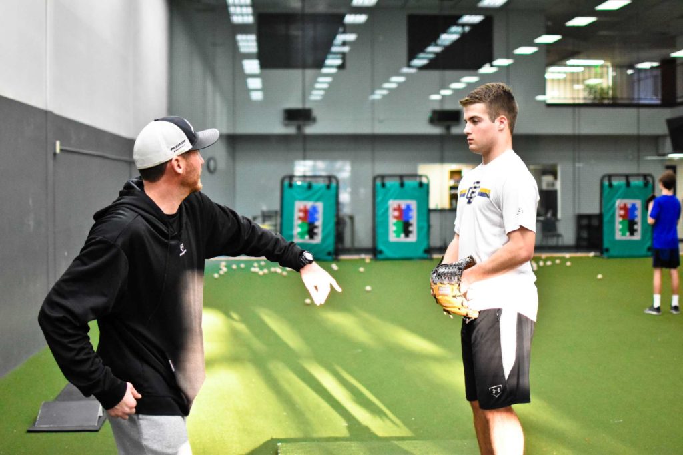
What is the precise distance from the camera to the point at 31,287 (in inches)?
252

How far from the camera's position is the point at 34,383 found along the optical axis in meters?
5.32

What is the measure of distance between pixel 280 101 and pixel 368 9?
130 inches

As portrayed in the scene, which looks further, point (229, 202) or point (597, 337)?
point (229, 202)

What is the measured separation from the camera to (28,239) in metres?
6.32

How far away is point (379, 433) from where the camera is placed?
4004 mm

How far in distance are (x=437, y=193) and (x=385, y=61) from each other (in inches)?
143

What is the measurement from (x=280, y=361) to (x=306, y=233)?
8.85 meters

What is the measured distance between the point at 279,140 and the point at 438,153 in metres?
4.06

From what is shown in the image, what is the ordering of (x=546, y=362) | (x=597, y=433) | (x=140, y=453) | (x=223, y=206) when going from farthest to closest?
(x=546, y=362)
(x=597, y=433)
(x=223, y=206)
(x=140, y=453)

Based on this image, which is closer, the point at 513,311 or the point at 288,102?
the point at 513,311

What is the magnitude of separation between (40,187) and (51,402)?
298 centimetres

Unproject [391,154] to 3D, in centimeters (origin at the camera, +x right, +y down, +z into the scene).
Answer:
(126, -186, 1625)

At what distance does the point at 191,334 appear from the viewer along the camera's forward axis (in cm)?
228

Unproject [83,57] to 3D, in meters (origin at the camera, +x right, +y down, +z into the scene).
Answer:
(-3.39, -2.23, 8.37)

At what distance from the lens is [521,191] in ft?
8.60

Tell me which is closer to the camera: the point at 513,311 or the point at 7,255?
the point at 513,311

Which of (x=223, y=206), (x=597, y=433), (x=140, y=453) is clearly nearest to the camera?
(x=140, y=453)

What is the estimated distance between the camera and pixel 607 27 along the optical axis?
16672 millimetres

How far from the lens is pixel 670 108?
54.4 feet

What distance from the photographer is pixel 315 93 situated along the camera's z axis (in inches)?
632

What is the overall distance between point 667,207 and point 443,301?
622cm

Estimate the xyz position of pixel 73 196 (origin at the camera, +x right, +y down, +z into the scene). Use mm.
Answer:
(-3371, -389, 8016)
